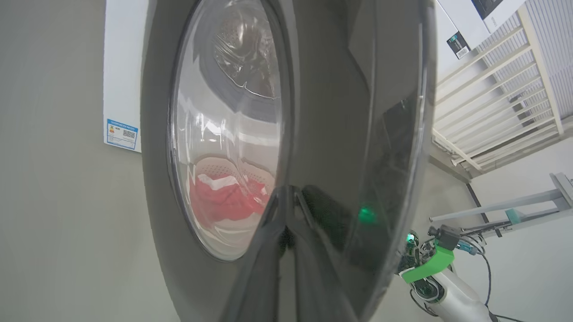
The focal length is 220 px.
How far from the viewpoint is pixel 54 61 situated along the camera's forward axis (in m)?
0.587

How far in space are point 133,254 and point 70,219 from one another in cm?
16.4

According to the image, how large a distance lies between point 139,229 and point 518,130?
2.793m

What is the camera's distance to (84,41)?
663 mm

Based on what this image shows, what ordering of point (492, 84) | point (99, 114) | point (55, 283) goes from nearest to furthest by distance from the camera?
point (55, 283) → point (99, 114) → point (492, 84)

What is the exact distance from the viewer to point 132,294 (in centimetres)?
50.9

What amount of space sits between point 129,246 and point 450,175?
2.581 m

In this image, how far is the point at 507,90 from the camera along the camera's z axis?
1536mm

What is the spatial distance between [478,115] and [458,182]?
77.3 centimetres

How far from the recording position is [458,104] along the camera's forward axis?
5.429ft

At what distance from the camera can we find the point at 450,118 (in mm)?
1747

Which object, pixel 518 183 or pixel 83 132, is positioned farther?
pixel 518 183

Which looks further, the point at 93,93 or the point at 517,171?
the point at 517,171

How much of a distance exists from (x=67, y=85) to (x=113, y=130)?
20.9 cm

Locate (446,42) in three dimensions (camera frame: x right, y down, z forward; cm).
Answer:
(32.9, -26.4, 43.0)

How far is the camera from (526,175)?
6.134ft

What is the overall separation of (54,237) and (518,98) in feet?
8.735

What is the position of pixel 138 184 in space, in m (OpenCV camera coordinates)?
(-0.425, 0.041, 0.613)

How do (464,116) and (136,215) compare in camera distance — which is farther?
(464,116)

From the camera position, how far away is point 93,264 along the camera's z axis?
48.5 cm

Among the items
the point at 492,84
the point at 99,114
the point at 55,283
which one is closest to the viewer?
the point at 55,283

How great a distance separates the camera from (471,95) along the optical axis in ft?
5.236

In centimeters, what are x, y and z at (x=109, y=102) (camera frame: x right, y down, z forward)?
(-41.5, -16.0, 49.2)
